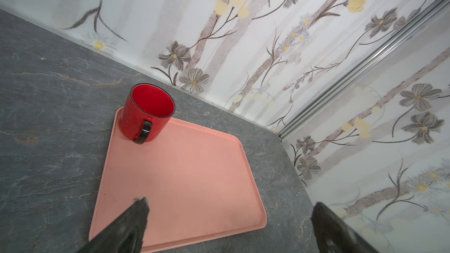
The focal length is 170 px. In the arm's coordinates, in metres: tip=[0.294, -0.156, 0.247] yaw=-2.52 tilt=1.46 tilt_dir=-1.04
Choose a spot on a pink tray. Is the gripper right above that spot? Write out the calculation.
Pink tray: at (187, 178)
Spot straight below the gripper: below the picture
Offset right in the picture ≈ 0.071 m
Offset up in the picture ≈ 0.180 m
Picture right, in the arm's axes = (cos(yaw), sin(yaw)) = (cos(-2.52), sin(-2.52)) = (-0.813, -0.582)
Picture up, in the arm's axes = (-sin(yaw), cos(yaw)) = (0.582, -0.813)
Move = offset right · picture right + offset up · picture up = 0.071 · (-0.813, -0.582) + 0.180 · (0.582, -0.813) = (0.047, -0.188) m
New position = tip + move = (0.294, -0.156) + (0.047, -0.188) = (0.341, -0.344) m
Distance to move = √(0.047² + (-0.188)²) = 0.194 m
Lined up (within 0.02 m)? 0.194 ≥ 0.02, so no
